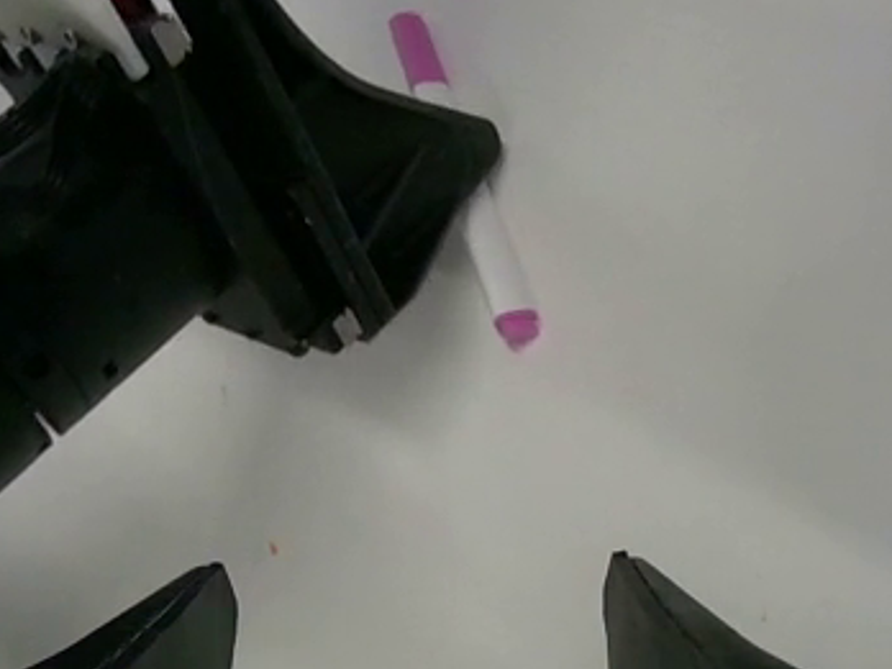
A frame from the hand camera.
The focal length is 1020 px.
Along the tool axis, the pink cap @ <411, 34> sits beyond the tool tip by 237 millimetres.
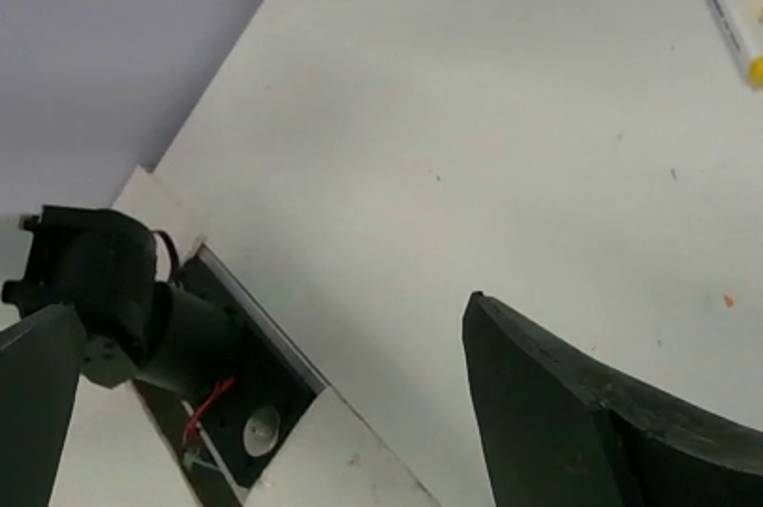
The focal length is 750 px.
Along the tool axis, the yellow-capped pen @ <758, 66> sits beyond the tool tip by 164 millimetres.
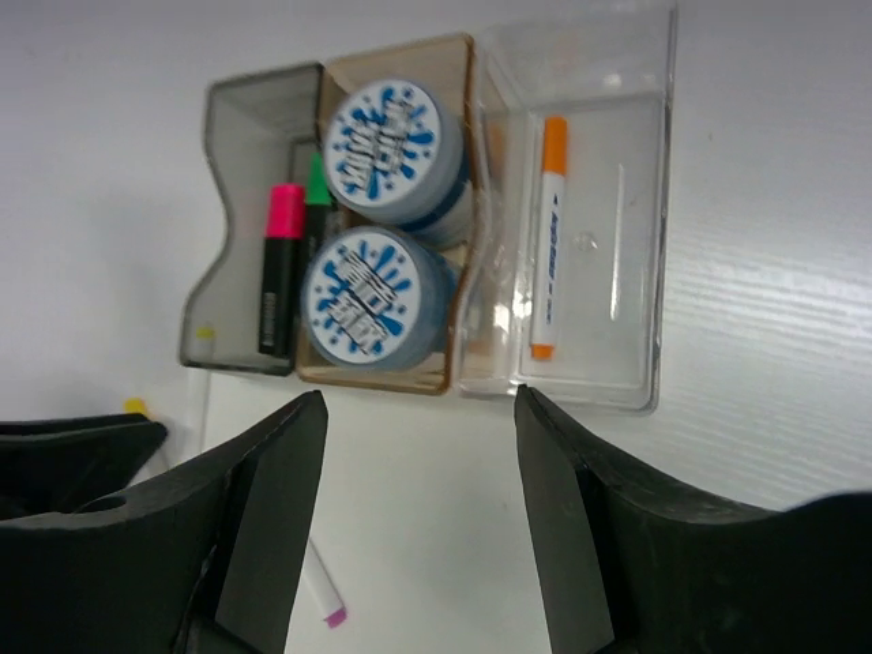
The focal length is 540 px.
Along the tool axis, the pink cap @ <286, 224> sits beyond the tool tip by 179 millimetres.
